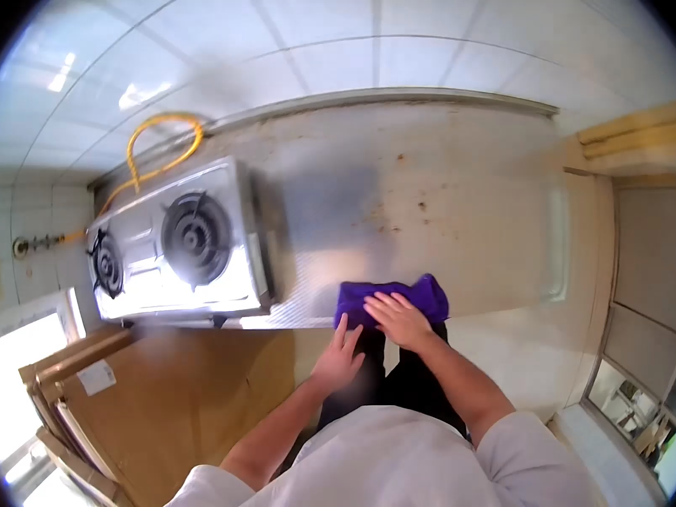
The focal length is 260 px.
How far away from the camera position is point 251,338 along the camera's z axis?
3.285 feet

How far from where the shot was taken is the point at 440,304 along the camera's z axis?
1.920 ft

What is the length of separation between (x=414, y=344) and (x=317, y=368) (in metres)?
0.214

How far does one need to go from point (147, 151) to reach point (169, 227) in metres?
0.327

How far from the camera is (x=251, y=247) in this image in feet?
1.790

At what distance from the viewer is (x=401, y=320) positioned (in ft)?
1.806

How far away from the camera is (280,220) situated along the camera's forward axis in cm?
61.7

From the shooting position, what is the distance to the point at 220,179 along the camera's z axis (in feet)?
1.694

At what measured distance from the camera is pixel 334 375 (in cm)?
48.6

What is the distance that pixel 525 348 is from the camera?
1.941m

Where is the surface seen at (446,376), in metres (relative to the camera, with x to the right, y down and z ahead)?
(0.203, 0.229, 0.419)

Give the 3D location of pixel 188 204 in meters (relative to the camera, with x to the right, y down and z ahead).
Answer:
(-0.351, -0.118, 0.533)

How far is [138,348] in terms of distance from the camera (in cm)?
59.5

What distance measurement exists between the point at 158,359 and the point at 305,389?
19.89 inches

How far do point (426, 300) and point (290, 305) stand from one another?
0.761 m

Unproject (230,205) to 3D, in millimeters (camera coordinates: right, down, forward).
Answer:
(-233, -106, 523)
